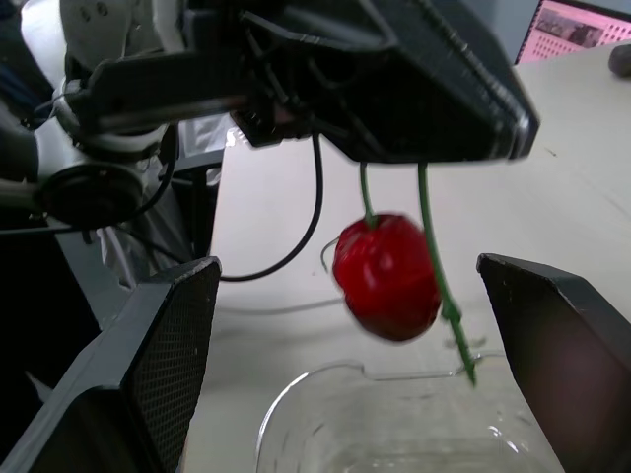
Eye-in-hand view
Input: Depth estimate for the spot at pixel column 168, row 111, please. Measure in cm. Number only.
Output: 11.3
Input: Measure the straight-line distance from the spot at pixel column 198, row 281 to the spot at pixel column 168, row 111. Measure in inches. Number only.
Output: 2.2
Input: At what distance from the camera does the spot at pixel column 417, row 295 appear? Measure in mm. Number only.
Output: 90
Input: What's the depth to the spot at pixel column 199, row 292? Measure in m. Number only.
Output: 0.085
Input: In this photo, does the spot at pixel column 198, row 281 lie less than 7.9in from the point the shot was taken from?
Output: Yes.
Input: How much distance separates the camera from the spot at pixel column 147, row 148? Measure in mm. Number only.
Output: 255
